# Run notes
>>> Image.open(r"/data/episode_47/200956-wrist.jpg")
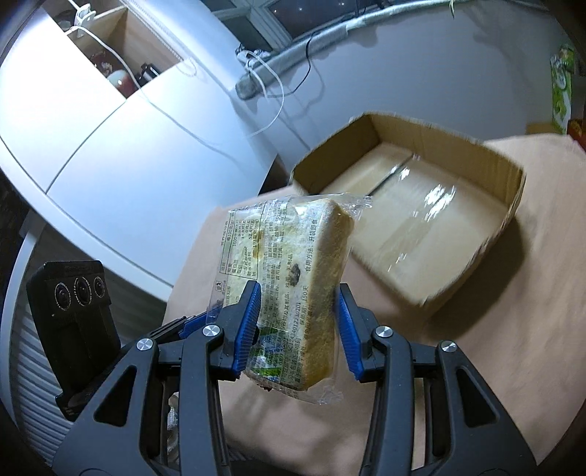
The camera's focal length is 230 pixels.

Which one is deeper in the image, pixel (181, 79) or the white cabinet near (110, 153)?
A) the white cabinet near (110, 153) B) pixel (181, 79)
B
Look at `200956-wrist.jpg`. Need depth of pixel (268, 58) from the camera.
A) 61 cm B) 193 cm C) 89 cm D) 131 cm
A
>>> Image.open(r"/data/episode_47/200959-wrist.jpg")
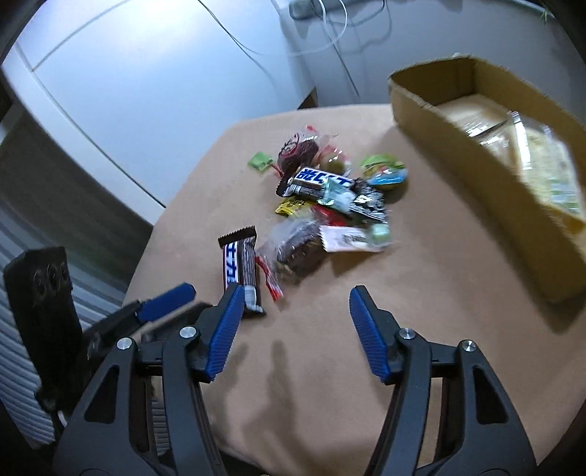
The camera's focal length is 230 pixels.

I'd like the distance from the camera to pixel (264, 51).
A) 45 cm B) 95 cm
A
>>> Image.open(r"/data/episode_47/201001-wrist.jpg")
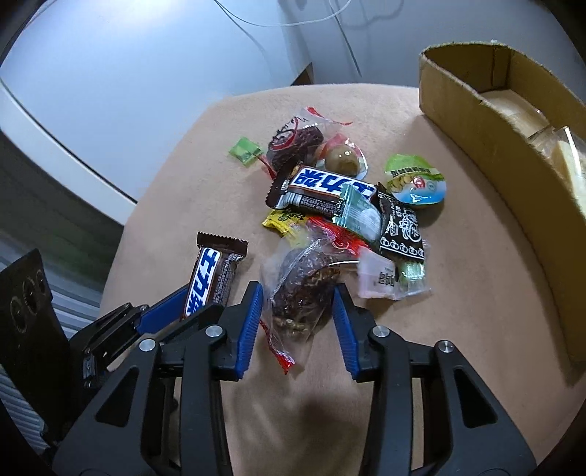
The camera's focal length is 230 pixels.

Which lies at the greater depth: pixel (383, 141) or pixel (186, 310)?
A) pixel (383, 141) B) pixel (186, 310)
A
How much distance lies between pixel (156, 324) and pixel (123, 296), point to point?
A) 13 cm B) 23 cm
A
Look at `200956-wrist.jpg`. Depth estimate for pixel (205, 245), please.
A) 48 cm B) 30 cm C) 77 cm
A
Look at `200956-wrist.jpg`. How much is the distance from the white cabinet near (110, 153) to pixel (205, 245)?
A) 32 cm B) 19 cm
A
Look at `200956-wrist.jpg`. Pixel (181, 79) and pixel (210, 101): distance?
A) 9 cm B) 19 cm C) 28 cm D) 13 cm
D
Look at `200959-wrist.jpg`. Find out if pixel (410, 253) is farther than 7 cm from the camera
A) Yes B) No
A
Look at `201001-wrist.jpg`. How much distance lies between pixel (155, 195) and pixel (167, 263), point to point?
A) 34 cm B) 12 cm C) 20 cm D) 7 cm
B
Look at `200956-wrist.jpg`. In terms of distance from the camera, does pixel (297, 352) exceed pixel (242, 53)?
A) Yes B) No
B
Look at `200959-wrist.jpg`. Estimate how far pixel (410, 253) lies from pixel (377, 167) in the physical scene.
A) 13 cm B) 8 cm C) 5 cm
B
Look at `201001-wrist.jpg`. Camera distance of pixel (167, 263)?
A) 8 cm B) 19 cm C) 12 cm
B
